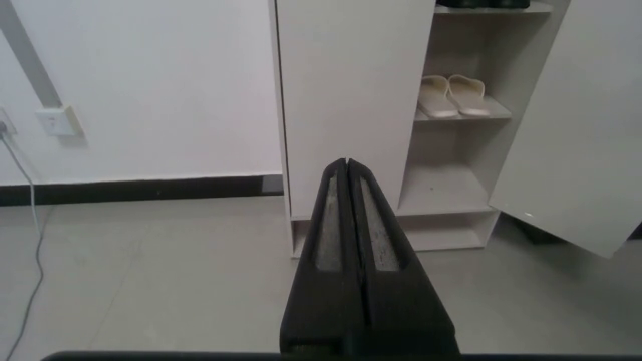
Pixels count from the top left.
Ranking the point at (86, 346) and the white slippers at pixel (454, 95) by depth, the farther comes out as the white slippers at pixel (454, 95).
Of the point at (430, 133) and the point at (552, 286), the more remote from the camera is the point at (430, 133).
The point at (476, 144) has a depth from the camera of 99.4 centimetres.
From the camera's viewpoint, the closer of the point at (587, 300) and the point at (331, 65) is the point at (331, 65).
